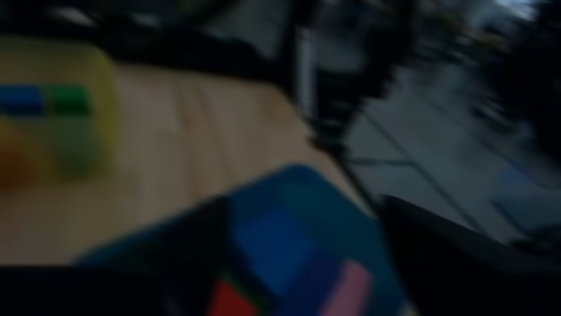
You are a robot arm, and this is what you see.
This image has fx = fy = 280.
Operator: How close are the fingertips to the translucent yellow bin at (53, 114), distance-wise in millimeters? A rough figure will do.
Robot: 222 mm
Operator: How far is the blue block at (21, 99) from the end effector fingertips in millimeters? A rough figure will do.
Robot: 233 mm
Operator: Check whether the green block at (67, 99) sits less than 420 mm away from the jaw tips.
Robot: yes
